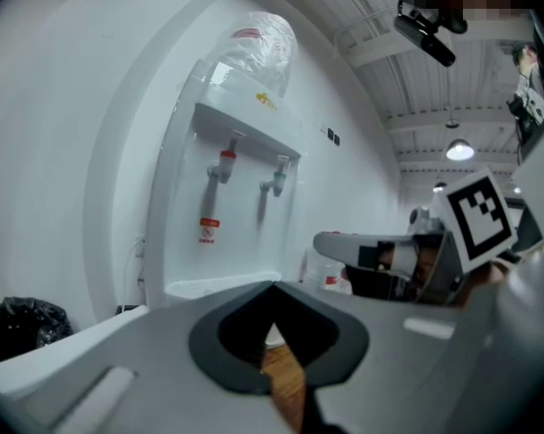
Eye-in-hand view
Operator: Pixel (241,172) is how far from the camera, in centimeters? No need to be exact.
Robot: ~26 centimeters
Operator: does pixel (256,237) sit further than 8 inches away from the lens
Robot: yep
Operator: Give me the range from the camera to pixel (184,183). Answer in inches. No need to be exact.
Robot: ~8 inches
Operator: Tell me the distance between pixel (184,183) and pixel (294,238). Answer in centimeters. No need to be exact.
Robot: ~25 centimeters
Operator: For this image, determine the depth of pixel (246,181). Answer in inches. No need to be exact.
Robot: ~11 inches
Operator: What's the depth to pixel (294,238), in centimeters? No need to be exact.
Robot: ~34 centimeters
